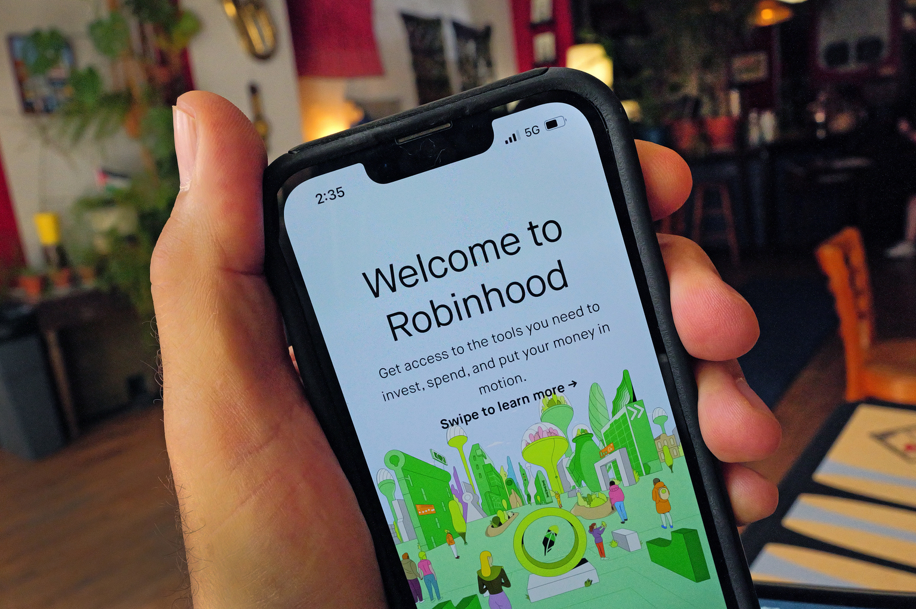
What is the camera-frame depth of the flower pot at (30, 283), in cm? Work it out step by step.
Opposite edges: (30, 271), (30, 298)
True size across the view ≈ 15.1 cm
Apparent size = 298 - 271 = 27 px
Focal length ≈ 710 px
Depth = focal length · true size / apparent size = 710 · 15.1 / 27 = 397.1 cm
